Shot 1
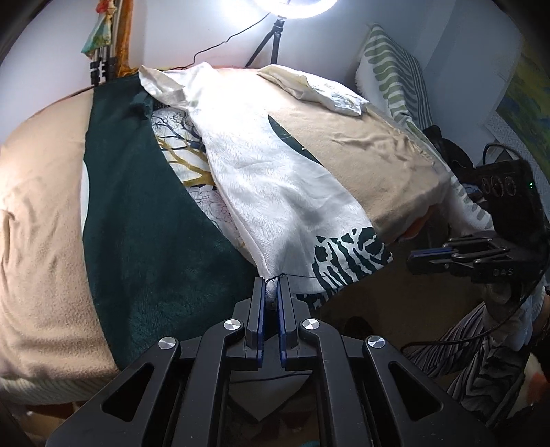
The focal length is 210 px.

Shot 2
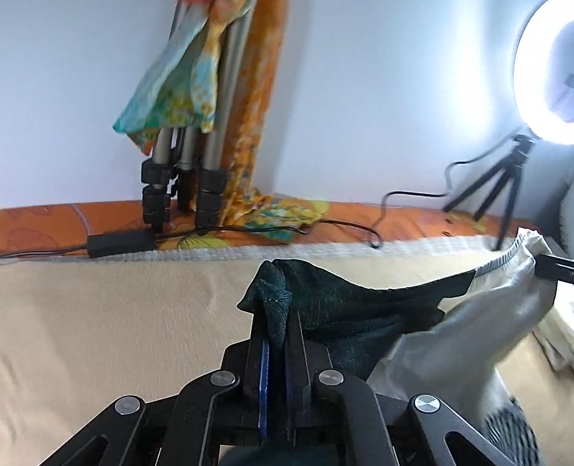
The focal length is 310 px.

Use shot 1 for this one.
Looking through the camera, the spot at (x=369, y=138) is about 364 mm away.
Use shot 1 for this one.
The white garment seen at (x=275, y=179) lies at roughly 188 mm from the camera.
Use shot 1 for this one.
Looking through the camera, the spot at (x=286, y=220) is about 150 mm away.
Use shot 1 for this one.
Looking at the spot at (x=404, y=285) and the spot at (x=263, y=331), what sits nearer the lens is the spot at (x=263, y=331).
